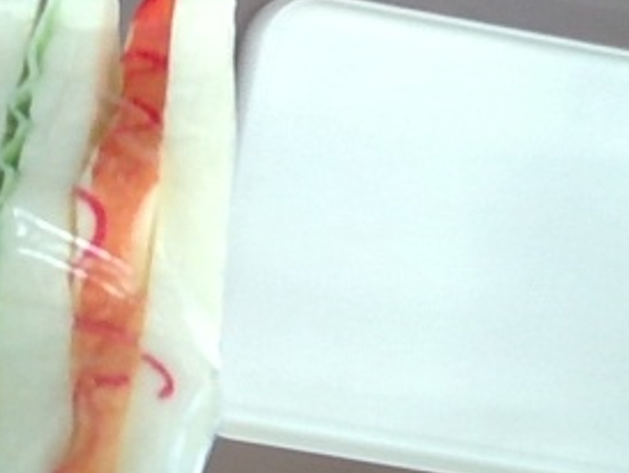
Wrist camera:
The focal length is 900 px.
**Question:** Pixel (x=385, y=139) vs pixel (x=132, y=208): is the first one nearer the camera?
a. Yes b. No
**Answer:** b

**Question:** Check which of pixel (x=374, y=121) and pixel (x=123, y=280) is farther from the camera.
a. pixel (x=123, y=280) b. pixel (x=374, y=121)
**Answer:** b

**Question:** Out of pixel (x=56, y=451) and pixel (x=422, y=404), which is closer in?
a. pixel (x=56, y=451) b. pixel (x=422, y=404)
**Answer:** a

